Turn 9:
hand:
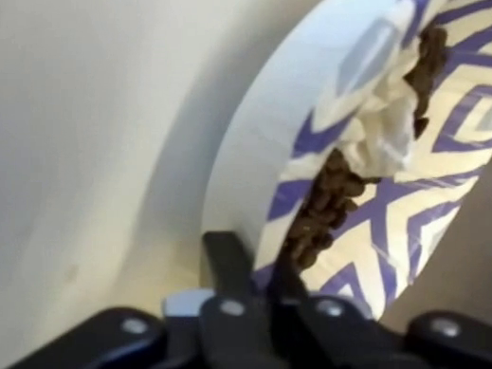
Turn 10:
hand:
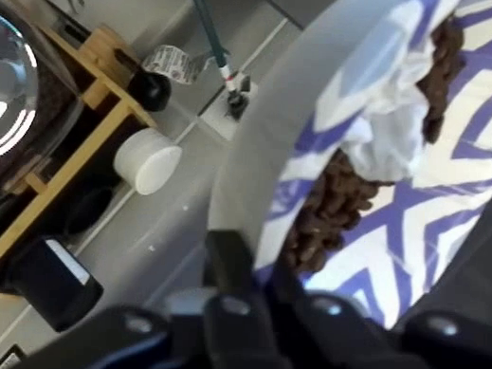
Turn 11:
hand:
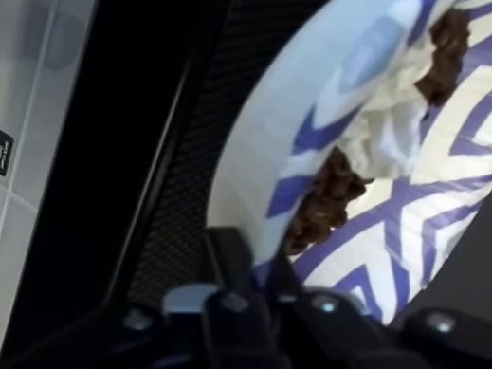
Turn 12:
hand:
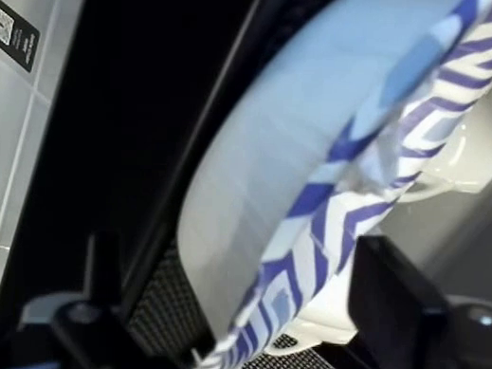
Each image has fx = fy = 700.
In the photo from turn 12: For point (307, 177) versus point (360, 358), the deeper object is point (360, 358).
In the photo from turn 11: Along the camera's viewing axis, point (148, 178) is 26.3 cm out.
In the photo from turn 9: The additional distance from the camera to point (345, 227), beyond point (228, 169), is 6.1 cm.
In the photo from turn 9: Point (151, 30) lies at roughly 15.5 cm from the camera.
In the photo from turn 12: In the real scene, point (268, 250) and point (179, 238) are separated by 3.8 cm, point to point.
